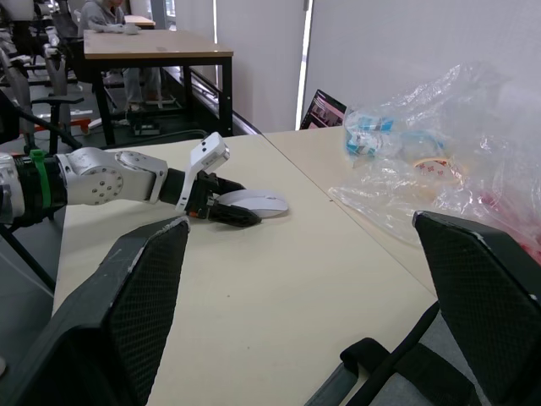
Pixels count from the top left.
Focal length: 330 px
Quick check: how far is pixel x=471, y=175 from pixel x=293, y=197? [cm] 24.2 cm
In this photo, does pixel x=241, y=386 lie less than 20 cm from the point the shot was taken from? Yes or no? no
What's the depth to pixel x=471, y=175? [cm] 43.5 cm
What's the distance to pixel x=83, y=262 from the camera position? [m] 0.356 m
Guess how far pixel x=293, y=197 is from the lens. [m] 0.502 m
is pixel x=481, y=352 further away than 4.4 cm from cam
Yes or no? yes
